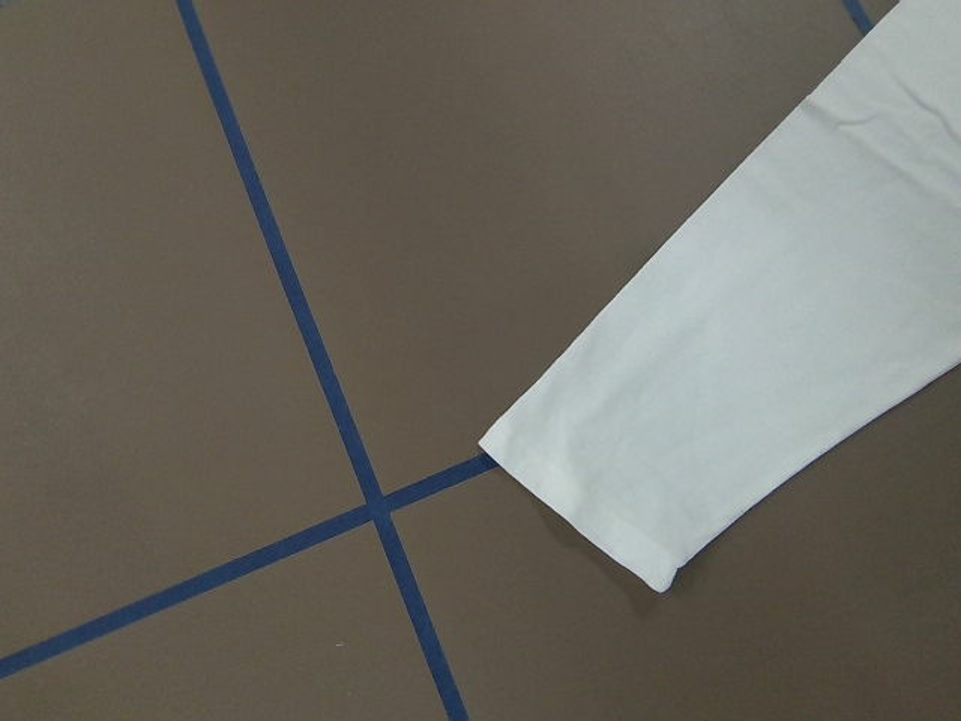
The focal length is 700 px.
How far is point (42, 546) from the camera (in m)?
0.390
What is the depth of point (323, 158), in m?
0.432
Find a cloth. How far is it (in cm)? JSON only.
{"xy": [799, 307], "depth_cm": 41.1}
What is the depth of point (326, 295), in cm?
41.6
